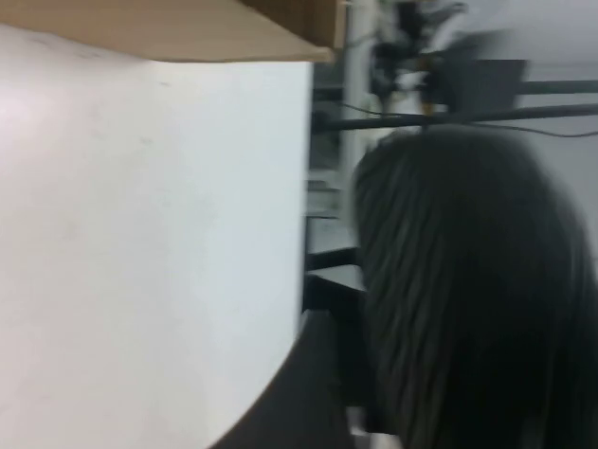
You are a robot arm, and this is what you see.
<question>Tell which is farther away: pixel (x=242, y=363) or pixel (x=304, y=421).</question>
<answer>Pixel (x=242, y=363)</answer>
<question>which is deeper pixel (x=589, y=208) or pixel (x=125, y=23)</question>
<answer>Pixel (x=589, y=208)</answer>
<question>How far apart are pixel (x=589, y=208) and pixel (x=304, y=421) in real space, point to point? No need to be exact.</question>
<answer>3053 mm</answer>
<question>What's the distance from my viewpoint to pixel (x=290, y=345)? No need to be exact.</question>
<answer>782 mm</answer>
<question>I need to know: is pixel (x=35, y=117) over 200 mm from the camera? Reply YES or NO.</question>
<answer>YES</answer>
